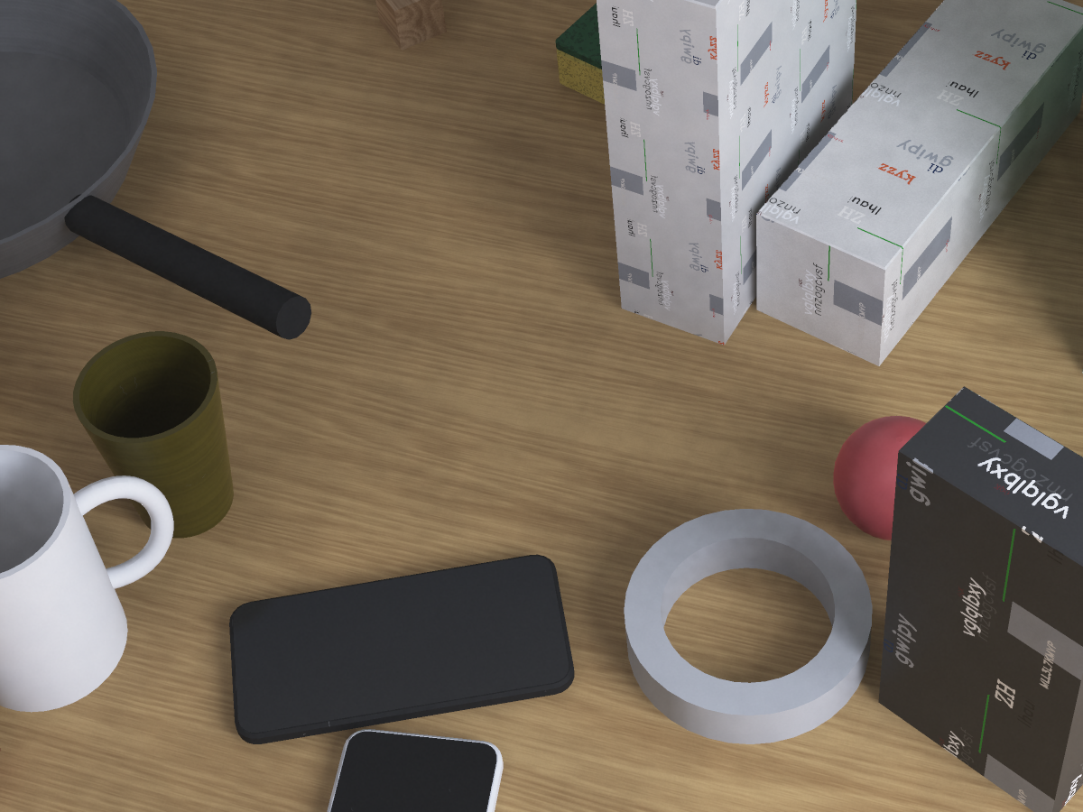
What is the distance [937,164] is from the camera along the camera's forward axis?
999 mm

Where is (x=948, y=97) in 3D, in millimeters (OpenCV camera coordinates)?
(203, -154, 1028)

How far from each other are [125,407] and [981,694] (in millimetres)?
415

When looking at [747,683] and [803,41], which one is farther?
[803,41]

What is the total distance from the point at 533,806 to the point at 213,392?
0.233 meters

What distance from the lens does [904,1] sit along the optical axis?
46.60 inches

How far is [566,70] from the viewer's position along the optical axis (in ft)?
3.771

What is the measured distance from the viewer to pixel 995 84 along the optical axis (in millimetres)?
1031

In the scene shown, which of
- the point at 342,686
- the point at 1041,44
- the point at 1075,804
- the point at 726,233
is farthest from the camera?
the point at 1041,44

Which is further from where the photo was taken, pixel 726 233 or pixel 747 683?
pixel 726 233

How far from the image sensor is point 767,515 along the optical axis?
93.3 cm

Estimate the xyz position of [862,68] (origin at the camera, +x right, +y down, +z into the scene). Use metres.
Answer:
(0.179, -0.189, 1.151)

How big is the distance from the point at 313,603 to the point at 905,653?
0.889 feet

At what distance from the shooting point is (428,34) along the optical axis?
47.07 inches

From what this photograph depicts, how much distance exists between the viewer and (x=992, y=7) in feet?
3.503

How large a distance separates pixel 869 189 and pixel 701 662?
24.7cm

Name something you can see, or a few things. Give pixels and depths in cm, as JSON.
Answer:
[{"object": "phone", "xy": [399, 649], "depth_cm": 92.3}, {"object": "cup", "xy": [155, 402], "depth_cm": 97.9}]

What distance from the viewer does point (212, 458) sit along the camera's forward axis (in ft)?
3.115
